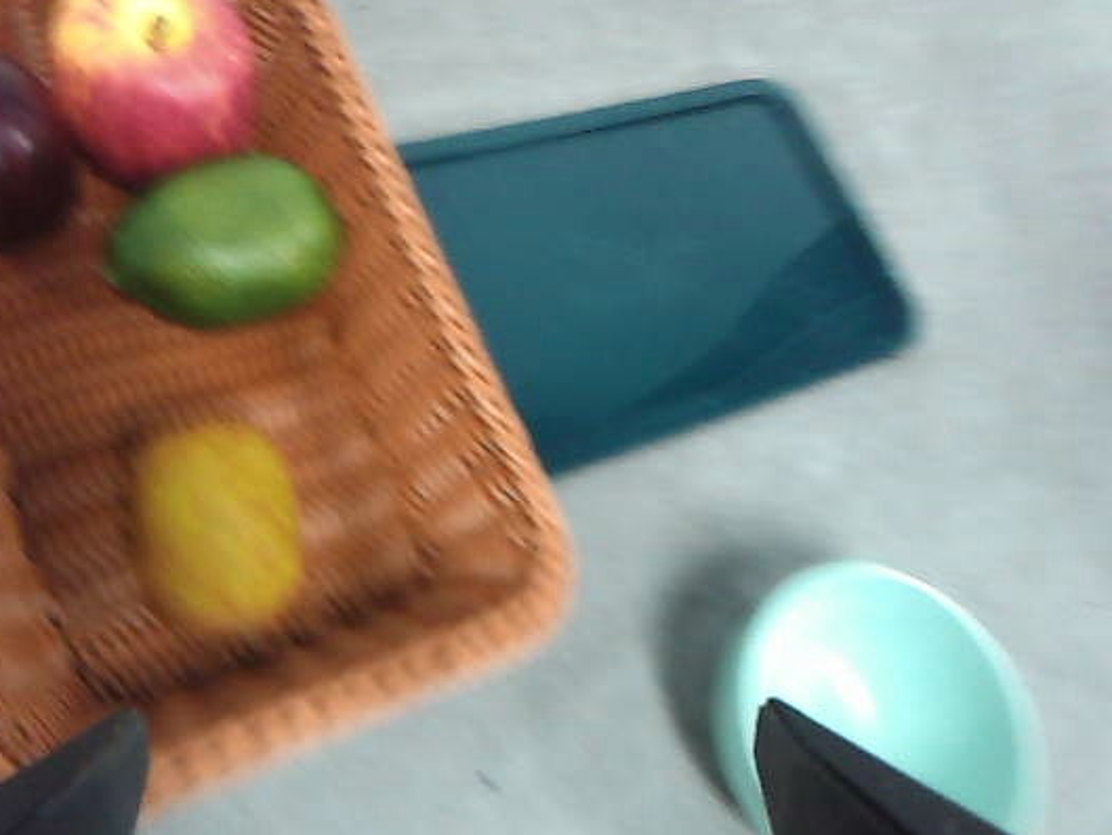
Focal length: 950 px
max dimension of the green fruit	8.3 centimetres.
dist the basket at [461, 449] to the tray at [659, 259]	17.3 centimetres.
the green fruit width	5.5 centimetres.
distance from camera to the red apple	32.0 centimetres.
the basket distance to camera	33.9 centimetres.
